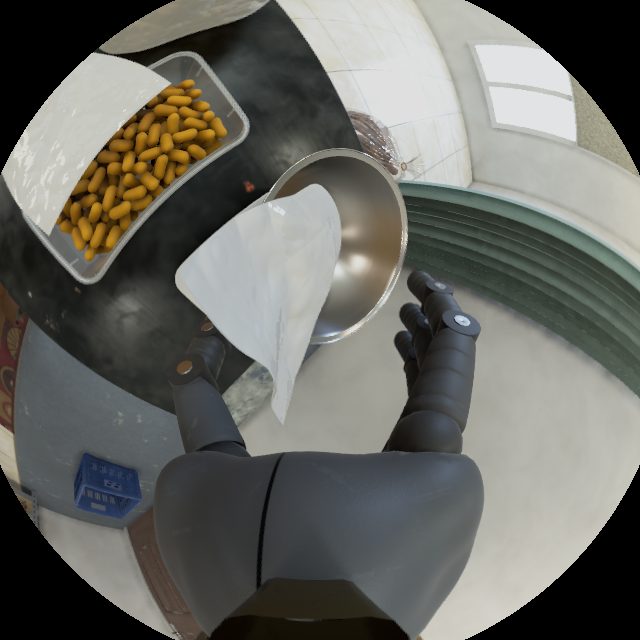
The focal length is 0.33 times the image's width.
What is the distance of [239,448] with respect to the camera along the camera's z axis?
0.058 metres

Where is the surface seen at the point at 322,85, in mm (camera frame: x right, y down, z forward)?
(4, -334, 167)

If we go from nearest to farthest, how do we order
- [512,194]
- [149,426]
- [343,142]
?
[343,142], [149,426], [512,194]

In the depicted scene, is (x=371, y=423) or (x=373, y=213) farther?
(x=371, y=423)

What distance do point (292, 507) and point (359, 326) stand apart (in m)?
0.243

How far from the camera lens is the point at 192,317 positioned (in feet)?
0.766

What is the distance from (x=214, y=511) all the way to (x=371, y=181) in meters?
0.264

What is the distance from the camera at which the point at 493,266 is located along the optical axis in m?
0.562

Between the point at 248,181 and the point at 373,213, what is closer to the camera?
the point at 248,181

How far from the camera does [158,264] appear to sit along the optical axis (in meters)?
0.181

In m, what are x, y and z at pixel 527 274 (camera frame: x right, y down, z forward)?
(0.722, -0.158, 0.471)

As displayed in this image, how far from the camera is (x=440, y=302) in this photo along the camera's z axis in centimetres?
8.4

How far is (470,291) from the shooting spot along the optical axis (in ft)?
2.527

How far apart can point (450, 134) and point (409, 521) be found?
1772mm

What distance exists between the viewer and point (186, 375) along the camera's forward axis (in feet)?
0.260

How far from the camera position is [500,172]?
38.77 inches

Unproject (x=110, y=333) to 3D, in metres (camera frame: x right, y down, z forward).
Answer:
(-0.253, 0.016, 0.166)

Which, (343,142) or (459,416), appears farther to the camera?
(343,142)

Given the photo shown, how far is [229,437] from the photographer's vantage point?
0.060 m

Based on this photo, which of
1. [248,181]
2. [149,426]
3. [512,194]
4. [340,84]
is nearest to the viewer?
[248,181]

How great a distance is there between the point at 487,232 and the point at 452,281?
33.3 centimetres

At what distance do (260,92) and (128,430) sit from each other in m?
1.037

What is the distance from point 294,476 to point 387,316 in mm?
914
